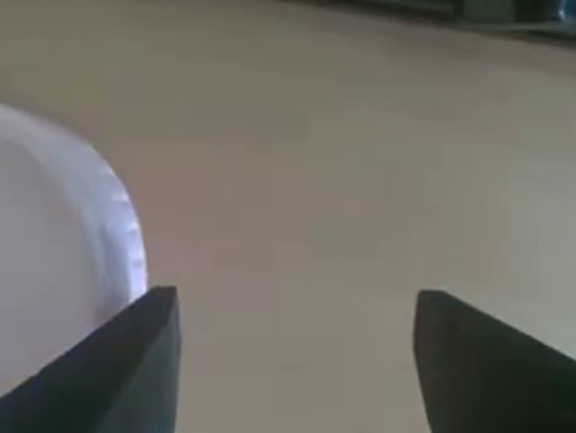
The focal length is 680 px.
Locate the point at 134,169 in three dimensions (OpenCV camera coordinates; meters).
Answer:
(-0.029, -0.009, 0.126)

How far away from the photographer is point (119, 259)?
0.124m

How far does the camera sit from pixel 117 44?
12.3 cm

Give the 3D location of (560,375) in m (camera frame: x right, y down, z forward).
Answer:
(0.031, 0.018, 0.078)

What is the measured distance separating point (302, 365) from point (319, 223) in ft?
0.090

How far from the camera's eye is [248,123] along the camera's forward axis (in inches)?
4.95

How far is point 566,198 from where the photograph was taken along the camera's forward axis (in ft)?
0.425

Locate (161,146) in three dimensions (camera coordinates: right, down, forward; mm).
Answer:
(-24, -13, 125)

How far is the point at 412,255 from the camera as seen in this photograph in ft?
0.425

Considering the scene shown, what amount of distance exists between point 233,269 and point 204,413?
0.095 ft

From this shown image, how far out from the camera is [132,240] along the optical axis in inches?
4.93

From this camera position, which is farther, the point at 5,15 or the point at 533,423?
the point at 5,15

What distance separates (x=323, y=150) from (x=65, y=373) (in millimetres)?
69

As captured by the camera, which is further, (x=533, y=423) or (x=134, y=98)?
(x=134, y=98)

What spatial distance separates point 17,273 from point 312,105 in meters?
0.065

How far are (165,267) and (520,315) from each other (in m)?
0.068

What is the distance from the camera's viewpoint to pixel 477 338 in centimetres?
8.9

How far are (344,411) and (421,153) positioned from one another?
5.2 centimetres

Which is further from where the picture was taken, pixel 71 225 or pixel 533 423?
pixel 71 225

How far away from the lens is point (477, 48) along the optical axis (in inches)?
4.96

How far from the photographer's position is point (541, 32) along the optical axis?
123mm
